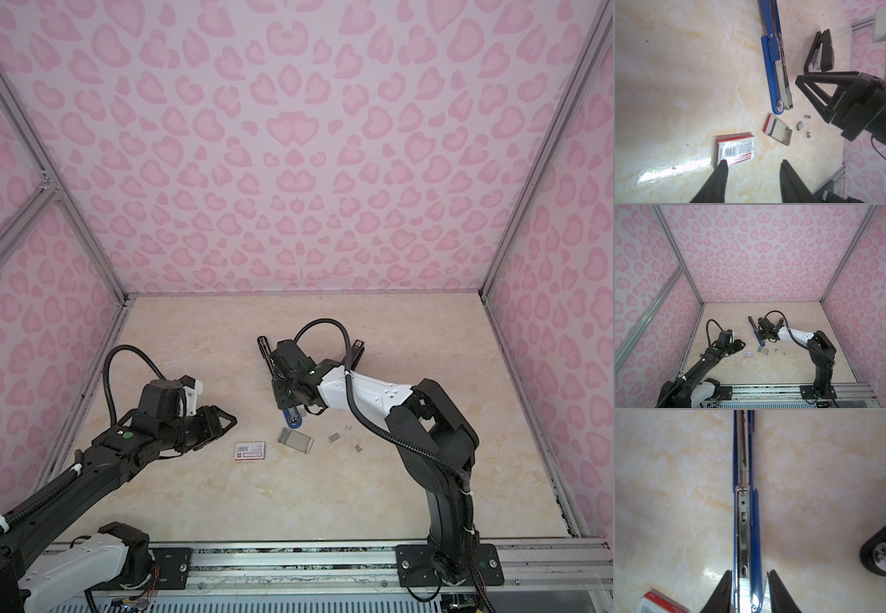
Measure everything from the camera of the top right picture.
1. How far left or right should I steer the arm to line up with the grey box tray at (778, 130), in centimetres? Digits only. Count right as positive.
+5.9
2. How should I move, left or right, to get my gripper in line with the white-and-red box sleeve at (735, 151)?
left
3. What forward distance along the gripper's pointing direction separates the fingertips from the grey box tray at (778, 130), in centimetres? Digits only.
14.0
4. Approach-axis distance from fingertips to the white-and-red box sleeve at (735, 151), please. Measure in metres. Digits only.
0.066
